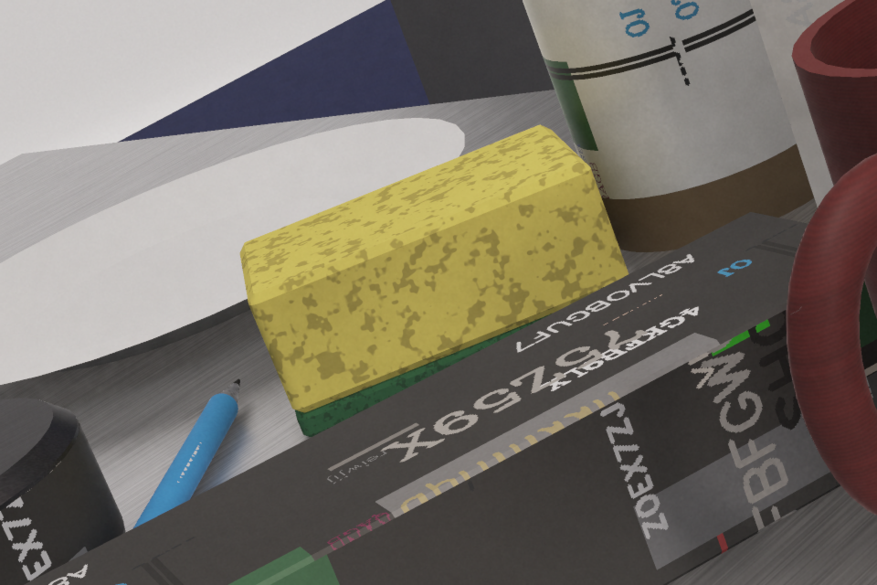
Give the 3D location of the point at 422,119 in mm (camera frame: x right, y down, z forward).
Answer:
(-5, -59, 699)

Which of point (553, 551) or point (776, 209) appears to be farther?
point (776, 209)

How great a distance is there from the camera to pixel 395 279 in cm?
47.9

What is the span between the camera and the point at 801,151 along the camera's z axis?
44.4 cm

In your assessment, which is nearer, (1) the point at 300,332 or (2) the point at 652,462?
(2) the point at 652,462

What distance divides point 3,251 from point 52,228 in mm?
22

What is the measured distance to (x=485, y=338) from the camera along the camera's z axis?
487mm

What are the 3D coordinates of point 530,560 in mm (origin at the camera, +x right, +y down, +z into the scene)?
(15, 44, 342)

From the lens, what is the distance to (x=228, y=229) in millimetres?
697

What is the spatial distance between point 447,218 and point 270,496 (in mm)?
136

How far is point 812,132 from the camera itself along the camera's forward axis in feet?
1.44

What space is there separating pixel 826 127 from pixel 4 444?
0.690 feet

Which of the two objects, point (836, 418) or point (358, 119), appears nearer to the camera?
point (836, 418)

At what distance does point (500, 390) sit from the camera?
0.36m

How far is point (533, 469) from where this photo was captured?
0.34 metres

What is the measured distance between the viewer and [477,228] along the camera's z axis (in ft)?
1.57
